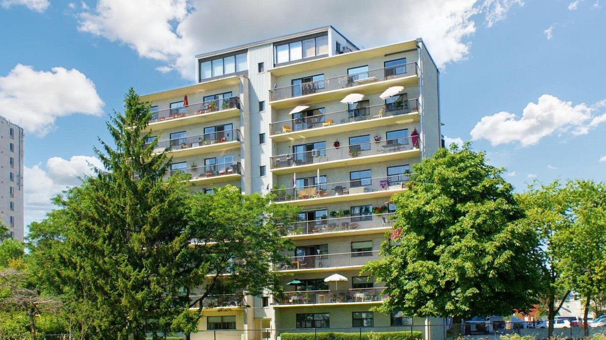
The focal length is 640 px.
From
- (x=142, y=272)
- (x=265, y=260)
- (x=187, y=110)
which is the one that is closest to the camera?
(x=142, y=272)

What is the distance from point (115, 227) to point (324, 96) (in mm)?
20567

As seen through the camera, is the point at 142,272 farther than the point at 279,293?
No

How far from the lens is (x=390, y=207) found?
1868 inches

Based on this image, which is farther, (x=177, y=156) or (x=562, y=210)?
(x=177, y=156)

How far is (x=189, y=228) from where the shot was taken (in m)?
40.3

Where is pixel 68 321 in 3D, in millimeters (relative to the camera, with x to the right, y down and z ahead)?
(-13393, 8663, 36312)

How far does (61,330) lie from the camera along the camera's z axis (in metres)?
43.2

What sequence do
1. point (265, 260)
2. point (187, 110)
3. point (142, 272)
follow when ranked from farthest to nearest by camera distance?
point (187, 110) > point (265, 260) > point (142, 272)

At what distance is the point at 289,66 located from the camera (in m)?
51.6

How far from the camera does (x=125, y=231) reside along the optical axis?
3791 centimetres

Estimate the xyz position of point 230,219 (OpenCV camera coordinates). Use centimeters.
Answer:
(-471, 326, 4150)

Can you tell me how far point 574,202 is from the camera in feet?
153

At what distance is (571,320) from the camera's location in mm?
59438

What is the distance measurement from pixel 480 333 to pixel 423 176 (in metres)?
11.3

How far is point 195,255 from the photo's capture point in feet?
128

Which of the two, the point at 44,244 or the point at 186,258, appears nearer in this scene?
the point at 186,258

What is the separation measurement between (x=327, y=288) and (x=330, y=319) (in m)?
2.32

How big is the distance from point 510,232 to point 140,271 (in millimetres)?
20995

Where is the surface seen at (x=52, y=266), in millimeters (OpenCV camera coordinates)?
(-15117, 5827, 38281)

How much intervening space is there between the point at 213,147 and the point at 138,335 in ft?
68.0

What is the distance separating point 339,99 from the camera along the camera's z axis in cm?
5081

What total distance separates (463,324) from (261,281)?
528 inches
